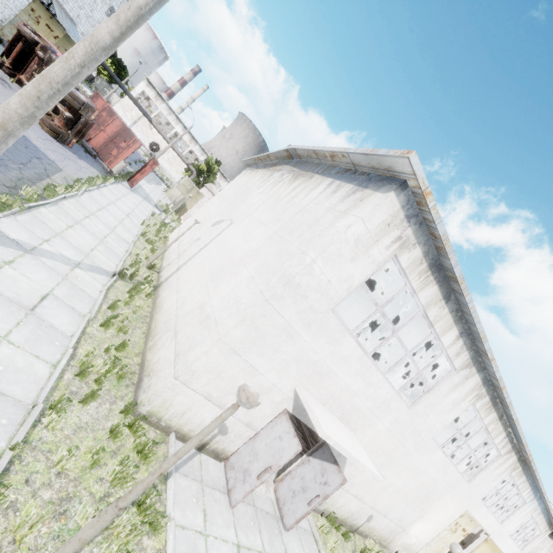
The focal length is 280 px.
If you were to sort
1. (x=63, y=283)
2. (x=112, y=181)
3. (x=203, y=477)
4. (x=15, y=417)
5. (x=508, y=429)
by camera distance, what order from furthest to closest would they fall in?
(x=112, y=181) > (x=508, y=429) > (x=63, y=283) > (x=203, y=477) > (x=15, y=417)

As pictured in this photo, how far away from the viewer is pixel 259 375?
22.3 feet

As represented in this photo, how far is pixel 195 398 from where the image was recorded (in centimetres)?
648

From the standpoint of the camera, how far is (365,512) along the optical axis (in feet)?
36.2

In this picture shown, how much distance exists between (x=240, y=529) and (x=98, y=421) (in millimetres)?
4157

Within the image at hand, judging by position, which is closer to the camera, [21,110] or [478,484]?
[21,110]

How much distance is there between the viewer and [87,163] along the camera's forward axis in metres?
17.3

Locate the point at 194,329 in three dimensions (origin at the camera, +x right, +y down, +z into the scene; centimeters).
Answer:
(-210, 137, 712)

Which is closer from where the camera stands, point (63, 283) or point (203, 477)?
point (203, 477)

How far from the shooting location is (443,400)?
9789 millimetres

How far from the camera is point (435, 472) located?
11.6 m

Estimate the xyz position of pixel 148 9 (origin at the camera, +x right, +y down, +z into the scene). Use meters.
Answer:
(-2.36, -4.91, 5.08)

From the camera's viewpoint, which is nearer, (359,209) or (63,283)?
(359,209)

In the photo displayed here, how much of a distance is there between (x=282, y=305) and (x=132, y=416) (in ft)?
13.5

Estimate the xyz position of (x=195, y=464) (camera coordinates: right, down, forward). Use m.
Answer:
(-1.96, 4.55, 6.70)

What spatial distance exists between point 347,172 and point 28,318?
8693mm

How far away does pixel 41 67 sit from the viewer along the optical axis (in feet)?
52.7

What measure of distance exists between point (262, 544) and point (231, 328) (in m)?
5.35

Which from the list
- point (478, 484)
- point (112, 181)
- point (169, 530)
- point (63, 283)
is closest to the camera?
point (169, 530)

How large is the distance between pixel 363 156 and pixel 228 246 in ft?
17.8

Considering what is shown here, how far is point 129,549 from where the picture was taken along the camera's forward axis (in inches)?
168

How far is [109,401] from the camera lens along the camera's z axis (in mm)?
5906

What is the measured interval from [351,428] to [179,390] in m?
5.64
